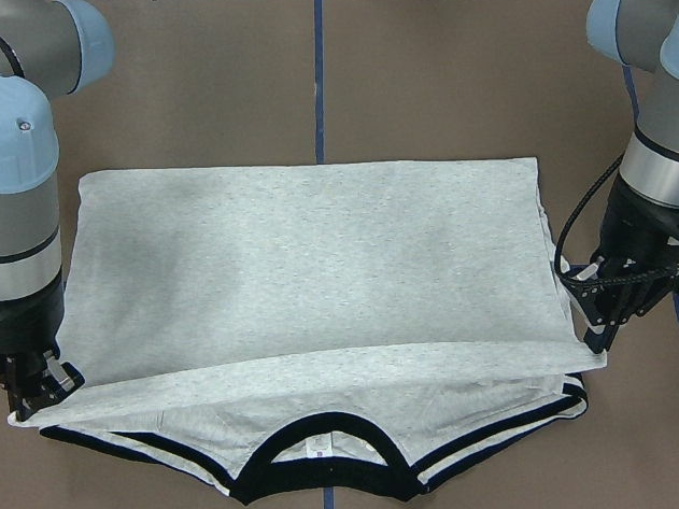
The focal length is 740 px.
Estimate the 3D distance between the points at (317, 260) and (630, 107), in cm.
44.3
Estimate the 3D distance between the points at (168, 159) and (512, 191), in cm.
41.1
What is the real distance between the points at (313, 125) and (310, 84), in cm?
5.7
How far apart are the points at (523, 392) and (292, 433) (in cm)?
24.5
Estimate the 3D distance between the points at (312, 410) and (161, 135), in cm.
37.2
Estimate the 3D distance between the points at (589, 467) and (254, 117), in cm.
54.6
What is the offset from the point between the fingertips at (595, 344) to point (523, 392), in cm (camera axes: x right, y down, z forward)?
-5.6, 6.4, 6.6
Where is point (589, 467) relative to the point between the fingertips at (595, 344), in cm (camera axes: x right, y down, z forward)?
0.7, 13.7, 4.7
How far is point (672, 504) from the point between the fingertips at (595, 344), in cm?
19.1
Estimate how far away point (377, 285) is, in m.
0.826
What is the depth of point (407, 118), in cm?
92.6
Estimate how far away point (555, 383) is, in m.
0.758
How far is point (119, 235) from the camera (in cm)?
83.1
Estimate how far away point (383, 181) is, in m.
0.876
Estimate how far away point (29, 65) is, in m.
0.579
